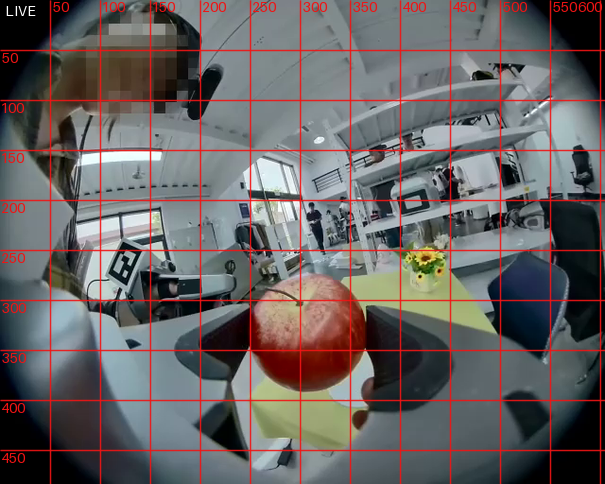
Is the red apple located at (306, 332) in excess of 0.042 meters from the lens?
yes
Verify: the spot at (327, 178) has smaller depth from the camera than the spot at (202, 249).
no
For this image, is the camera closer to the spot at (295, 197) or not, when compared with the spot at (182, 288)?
no
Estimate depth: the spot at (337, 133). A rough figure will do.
1.0 meters
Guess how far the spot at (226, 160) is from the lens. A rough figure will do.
2.4 meters
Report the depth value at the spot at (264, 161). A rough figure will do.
5.3 meters
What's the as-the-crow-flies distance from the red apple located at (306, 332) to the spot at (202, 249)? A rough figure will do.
3.3 meters
